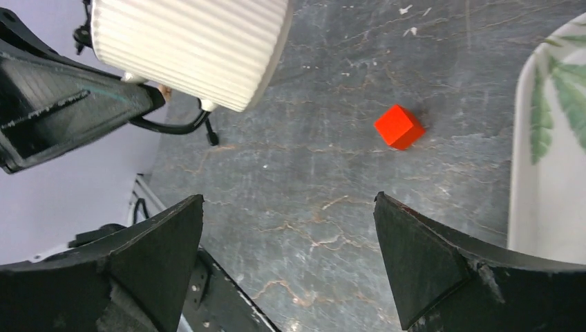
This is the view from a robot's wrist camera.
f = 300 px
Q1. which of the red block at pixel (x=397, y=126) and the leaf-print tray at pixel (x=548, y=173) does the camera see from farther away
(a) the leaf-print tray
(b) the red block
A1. (b) the red block

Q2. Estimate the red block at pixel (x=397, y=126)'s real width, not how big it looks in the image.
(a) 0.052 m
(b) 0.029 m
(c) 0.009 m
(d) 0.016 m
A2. (b) 0.029 m

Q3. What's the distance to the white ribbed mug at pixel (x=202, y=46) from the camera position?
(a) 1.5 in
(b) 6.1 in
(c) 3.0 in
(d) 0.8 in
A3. (b) 6.1 in

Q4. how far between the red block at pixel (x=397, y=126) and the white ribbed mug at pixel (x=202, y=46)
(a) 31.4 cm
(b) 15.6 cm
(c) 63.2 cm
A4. (b) 15.6 cm

